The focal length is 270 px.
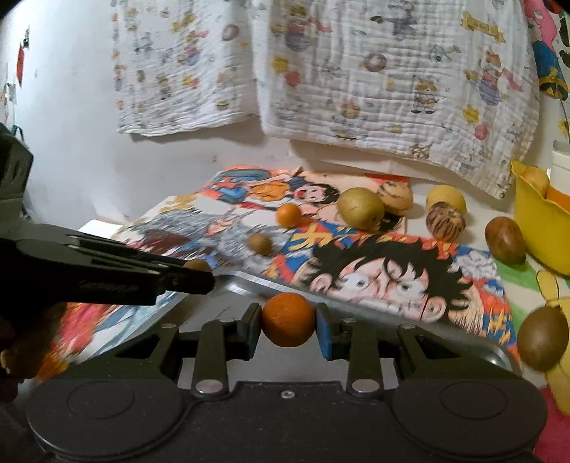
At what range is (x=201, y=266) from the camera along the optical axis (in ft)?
0.680

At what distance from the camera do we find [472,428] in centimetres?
3.4

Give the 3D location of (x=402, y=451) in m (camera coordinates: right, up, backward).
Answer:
(0.021, -0.037, -0.035)

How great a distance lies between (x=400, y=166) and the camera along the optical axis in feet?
1.334

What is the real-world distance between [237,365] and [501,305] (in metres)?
0.257

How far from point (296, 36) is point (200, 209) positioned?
32.0cm

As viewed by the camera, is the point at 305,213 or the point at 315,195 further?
the point at 315,195

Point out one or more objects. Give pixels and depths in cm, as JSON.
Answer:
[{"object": "metal tray", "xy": [249, 369], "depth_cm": 18.9}]

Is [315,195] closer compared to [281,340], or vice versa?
[281,340]

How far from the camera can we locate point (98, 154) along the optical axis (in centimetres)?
79.0

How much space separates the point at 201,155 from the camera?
1.935 feet

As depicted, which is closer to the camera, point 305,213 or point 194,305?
point 194,305

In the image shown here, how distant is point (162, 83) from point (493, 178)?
714 mm

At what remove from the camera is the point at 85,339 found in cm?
20.8

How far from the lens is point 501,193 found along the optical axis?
334 millimetres

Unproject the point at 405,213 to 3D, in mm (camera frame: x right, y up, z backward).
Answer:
(167, 47, -354)

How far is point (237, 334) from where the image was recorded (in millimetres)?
100

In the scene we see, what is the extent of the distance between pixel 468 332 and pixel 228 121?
501 millimetres
